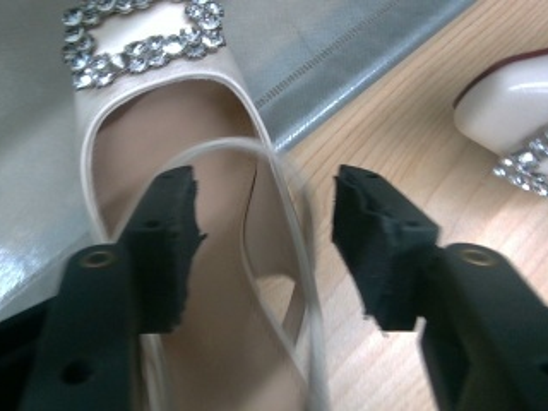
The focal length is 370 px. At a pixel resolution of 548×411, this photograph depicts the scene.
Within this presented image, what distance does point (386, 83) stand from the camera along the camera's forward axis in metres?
0.195

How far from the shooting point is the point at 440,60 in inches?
7.86

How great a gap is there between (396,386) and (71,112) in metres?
0.201

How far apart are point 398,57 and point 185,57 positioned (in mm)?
109

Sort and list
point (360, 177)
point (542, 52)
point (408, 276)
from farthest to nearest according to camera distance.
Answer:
1. point (542, 52)
2. point (360, 177)
3. point (408, 276)

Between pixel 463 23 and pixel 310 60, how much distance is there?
0.085m

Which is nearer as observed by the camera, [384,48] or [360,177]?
[360,177]

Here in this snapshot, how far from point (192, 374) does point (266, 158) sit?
0.104 meters

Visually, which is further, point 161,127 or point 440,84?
point 440,84

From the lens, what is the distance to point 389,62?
196 millimetres

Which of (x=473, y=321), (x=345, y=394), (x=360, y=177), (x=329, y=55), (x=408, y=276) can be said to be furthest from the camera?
(x=329, y=55)

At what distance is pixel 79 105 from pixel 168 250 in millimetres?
135

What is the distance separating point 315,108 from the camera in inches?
7.38

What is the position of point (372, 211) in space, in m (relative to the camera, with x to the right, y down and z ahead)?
(0.023, 0.001, 0.091)

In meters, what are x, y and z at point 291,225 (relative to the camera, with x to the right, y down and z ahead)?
(0.008, 0.009, 0.173)

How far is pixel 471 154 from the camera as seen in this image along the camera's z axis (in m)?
0.192

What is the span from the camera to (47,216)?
166 millimetres

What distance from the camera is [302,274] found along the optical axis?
172 mm

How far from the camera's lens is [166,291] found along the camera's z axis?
79 mm

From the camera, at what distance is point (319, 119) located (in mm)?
187

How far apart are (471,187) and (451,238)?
2.8 centimetres

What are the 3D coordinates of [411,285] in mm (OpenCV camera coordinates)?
(30, 17, 84)

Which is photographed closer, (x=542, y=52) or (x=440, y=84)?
(x=542, y=52)
